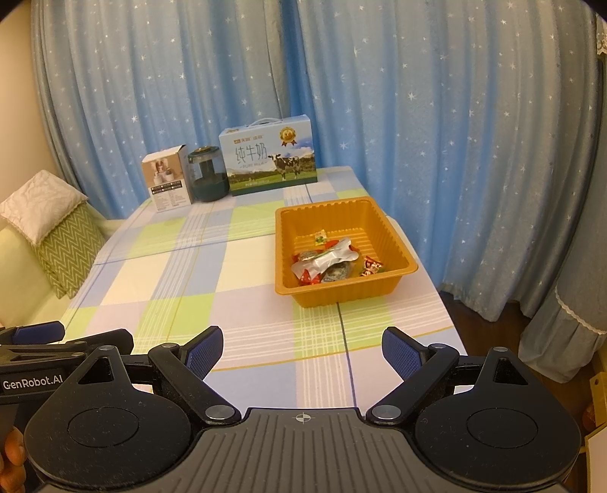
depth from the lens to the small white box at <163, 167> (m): 0.782
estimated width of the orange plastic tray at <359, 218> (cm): 21.5
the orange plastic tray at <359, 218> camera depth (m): 0.620
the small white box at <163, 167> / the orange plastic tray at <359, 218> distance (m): 0.619
